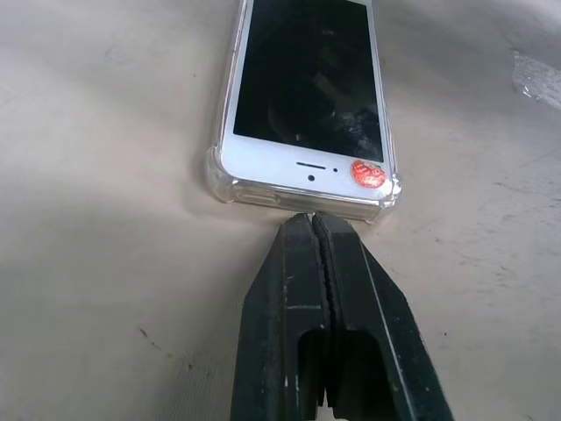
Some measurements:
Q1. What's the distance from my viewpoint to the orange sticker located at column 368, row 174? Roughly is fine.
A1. 11 cm.

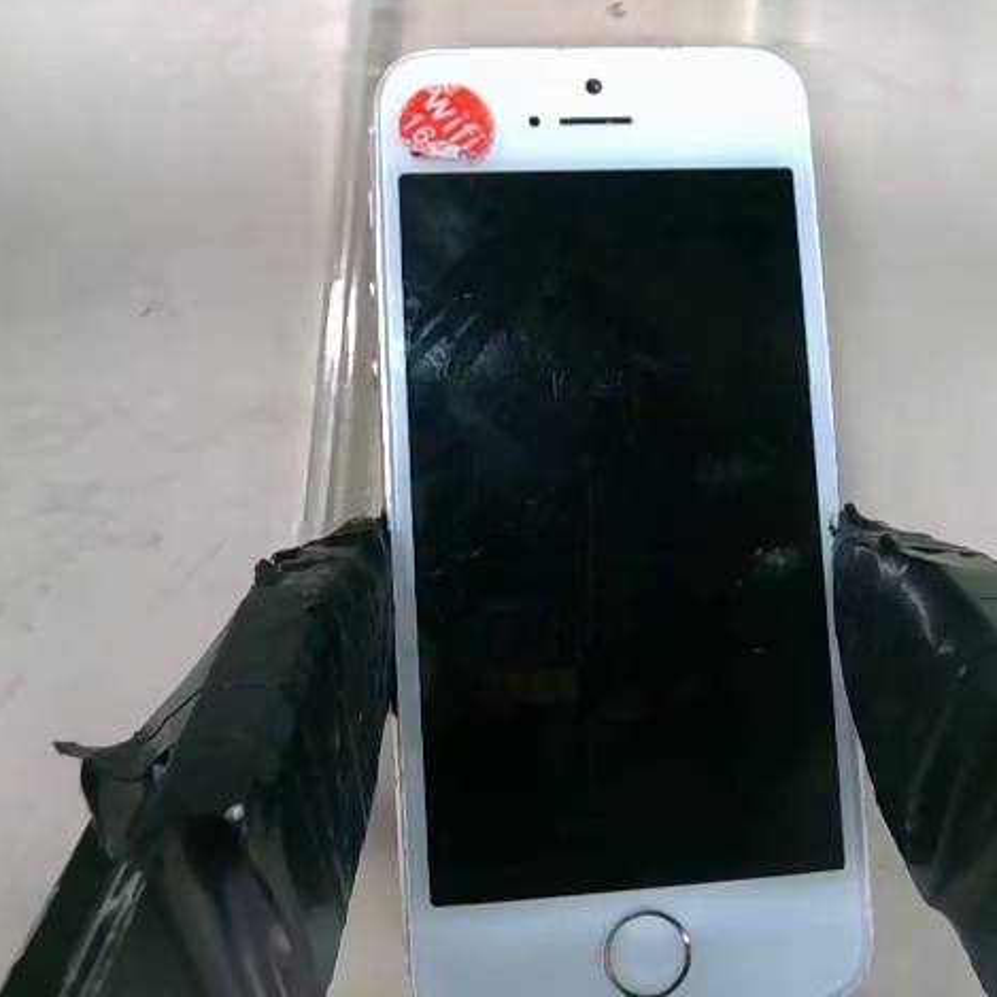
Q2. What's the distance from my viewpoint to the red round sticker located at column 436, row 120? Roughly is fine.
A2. 10 cm.

